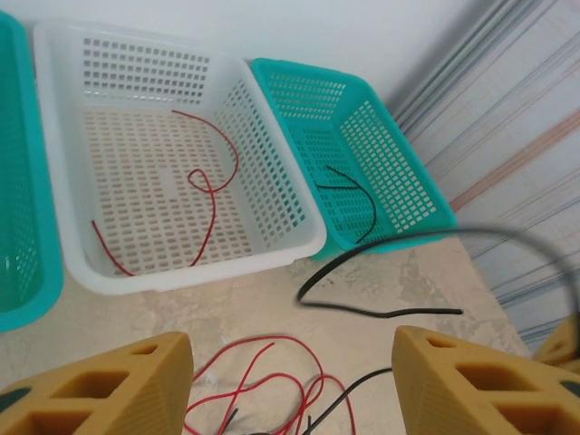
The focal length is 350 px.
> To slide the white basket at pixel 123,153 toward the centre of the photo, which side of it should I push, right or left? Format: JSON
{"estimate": "left"}
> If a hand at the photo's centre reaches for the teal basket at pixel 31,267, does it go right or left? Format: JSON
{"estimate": "left"}
